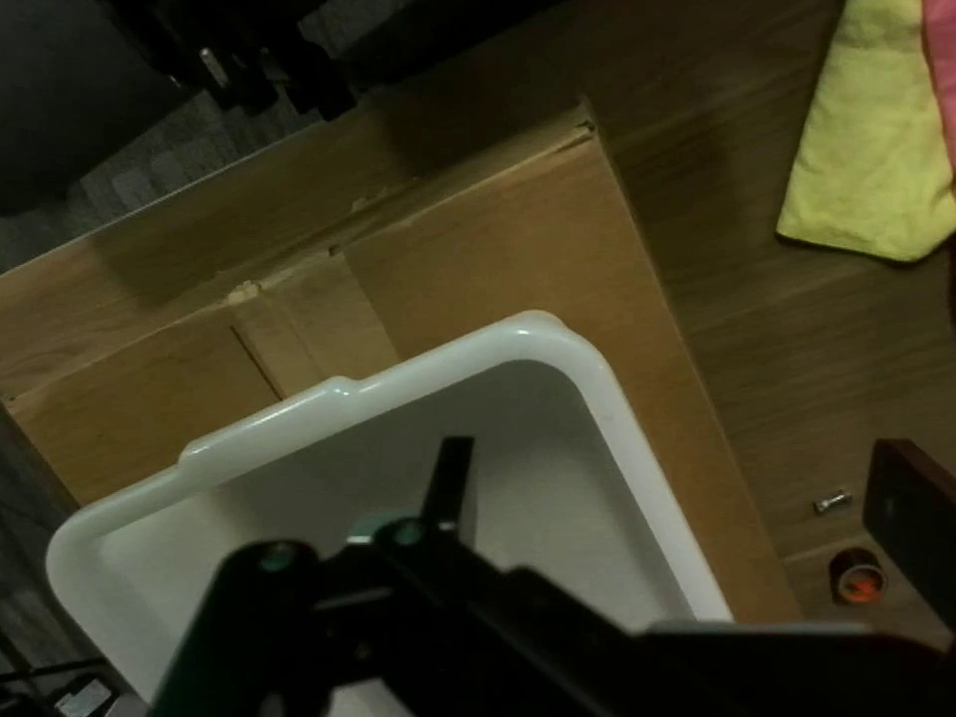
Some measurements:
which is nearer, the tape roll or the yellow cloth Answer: yellow cloth
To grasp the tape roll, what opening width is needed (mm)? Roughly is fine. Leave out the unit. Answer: 52
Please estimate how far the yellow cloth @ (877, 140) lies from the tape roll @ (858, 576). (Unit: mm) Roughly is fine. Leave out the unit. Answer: 412
